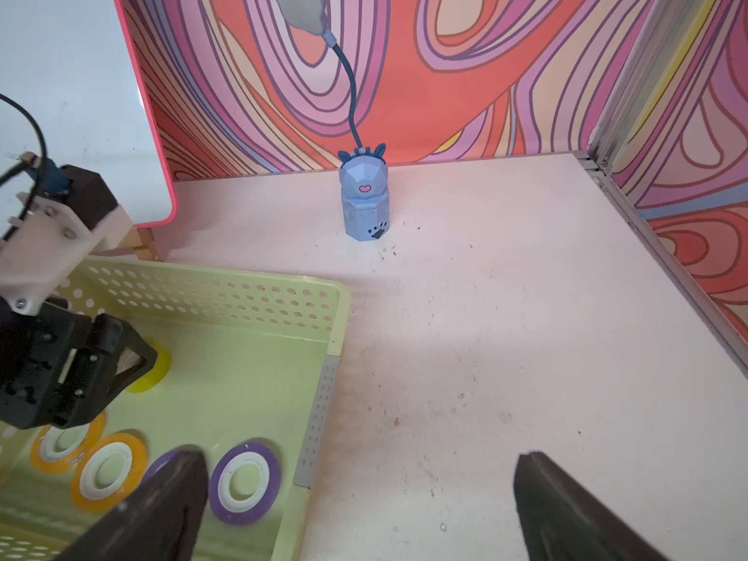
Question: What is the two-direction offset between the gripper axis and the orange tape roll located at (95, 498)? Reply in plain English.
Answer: Aligning the claw with the orange tape roll located at (95, 498) in the tool frame takes 220 mm left and 169 mm down.

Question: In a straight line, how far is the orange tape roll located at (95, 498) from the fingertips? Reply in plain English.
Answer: Right now, the orange tape roll located at (95, 498) is 293 mm from the gripper tips.

